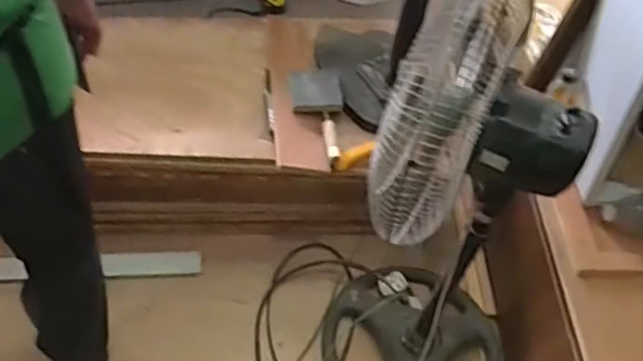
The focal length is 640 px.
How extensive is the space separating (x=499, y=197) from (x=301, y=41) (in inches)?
31.16

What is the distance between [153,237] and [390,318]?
60.3 cm

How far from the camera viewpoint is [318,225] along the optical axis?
5.340ft

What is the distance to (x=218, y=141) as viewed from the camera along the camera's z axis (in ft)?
4.55

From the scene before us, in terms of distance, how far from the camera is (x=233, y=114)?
4.968ft

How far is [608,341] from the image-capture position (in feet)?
3.55

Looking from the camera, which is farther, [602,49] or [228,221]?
[228,221]

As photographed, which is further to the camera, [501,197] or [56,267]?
[56,267]

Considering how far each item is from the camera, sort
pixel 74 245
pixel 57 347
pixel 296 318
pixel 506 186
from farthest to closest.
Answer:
1. pixel 296 318
2. pixel 57 347
3. pixel 74 245
4. pixel 506 186

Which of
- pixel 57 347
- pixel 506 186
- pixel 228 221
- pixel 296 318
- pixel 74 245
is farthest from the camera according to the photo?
pixel 228 221

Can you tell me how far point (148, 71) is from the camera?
5.069ft

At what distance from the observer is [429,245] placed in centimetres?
152.5

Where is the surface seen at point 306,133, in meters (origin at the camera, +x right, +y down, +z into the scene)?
(-0.031, -0.100, 1.369)

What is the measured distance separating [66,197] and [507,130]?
2.142 ft

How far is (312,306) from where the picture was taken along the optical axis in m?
1.47

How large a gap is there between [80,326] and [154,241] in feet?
1.13

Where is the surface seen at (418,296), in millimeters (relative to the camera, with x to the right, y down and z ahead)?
(224, 269, 1485)

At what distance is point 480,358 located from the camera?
1436 mm

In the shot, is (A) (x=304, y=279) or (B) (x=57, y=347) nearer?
(B) (x=57, y=347)

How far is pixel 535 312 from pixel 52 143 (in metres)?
0.95

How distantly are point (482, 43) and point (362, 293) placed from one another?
0.79 m

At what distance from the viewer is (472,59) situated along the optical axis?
33.66 inches

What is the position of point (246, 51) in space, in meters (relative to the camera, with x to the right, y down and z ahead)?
(-0.193, -0.332, 1.652)
